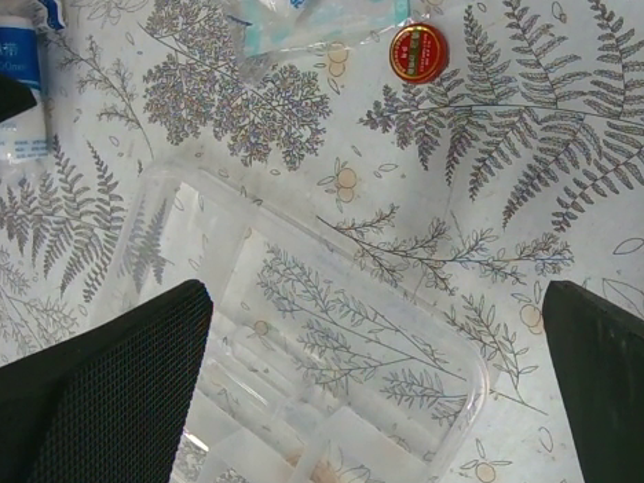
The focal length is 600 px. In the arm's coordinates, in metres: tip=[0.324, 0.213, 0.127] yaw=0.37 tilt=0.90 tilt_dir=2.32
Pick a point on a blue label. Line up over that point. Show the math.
Blue label: at (3, 43)
Going straight down, the gripper lands at: (496, 244)
Offset right in the image: about -0.276 m
Offset up in the image: about 0.108 m
Image right, in the arm's axes = (cos(yaw), sin(yaw)) = (cos(0.37), sin(0.37)) = (0.932, 0.362)
Image up, in the arm's axes = (-sin(yaw), cos(yaw)) = (-0.362, 0.932)
Move = offset right * image right + offset up * image up = -0.276 * (0.932, 0.362) + 0.108 * (-0.362, 0.932) = (-0.296, 0.001) m
Target = tip + move = (0.324, 0.213) + (-0.296, 0.001) = (0.028, 0.214) m
Length of the move = sqrt((-0.296)^2 + 0.001^2) = 0.296 m
Lined up already (within 0.02 m)? 0.296 >= 0.02, so no
